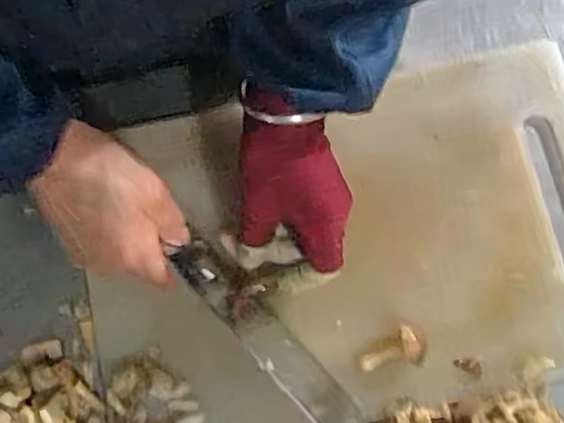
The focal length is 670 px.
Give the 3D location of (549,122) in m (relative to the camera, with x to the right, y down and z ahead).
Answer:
(0.206, -0.068, 0.514)

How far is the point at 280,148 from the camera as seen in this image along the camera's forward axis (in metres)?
0.427

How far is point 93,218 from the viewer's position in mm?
370

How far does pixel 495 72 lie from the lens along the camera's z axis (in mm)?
524

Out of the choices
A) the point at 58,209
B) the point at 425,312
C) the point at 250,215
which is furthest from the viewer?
the point at 425,312

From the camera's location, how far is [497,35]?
0.536 meters

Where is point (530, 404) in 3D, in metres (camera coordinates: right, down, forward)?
(0.171, 0.133, 0.459)

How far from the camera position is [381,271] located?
494 millimetres

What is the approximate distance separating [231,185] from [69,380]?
0.182 metres

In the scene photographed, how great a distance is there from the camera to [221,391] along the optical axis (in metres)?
0.468

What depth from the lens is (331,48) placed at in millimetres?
377

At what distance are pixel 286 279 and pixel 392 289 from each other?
7.9 cm

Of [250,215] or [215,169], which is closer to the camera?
[250,215]

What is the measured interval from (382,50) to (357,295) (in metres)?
0.179

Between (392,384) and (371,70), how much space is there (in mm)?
220

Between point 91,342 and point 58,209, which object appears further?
point 91,342

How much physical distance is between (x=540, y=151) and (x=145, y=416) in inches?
13.86

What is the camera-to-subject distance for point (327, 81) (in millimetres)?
385

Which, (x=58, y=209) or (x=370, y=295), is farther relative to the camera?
(x=370, y=295)

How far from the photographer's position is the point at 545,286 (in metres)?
0.486

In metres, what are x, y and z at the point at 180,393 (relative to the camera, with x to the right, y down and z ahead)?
(-0.071, 0.128, 0.467)

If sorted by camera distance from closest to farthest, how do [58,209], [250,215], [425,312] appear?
[58,209] → [250,215] → [425,312]

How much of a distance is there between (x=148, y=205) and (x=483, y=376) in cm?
26.4
